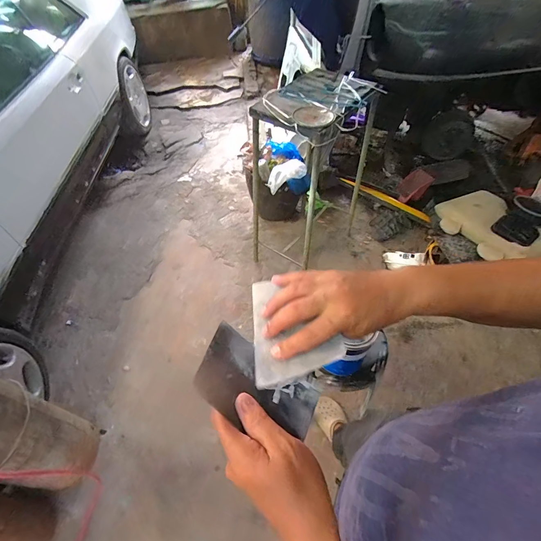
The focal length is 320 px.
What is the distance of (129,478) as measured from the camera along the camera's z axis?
129.4 centimetres

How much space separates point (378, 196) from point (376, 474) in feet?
6.810

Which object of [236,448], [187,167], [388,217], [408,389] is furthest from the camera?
[187,167]

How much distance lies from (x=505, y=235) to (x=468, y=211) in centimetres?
17.9

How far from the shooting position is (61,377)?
158.7 cm

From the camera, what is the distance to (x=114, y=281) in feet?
6.476

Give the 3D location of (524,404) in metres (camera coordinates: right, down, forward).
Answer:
(0.233, 0.123, 0.290)

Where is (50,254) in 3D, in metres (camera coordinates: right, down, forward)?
(-1.254, -0.092, 1.811)

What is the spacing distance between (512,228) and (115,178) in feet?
8.554

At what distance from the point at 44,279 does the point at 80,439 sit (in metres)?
0.932

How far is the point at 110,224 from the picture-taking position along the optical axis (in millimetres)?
2212

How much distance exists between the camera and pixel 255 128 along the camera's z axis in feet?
4.649

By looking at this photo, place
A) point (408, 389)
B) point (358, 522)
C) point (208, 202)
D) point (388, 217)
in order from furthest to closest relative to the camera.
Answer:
point (208, 202) > point (388, 217) > point (408, 389) > point (358, 522)

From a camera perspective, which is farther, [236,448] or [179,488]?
[179,488]

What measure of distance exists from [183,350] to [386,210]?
1576mm

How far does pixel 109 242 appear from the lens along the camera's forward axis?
2.126m

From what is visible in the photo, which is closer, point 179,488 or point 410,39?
point 179,488

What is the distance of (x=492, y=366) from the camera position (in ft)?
5.054

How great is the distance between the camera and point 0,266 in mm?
1338

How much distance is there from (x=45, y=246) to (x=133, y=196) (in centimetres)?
85.9

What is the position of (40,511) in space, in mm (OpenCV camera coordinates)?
(-838, 878, 1153)

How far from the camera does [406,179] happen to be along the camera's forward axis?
7.576 ft

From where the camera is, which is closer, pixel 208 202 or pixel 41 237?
pixel 41 237
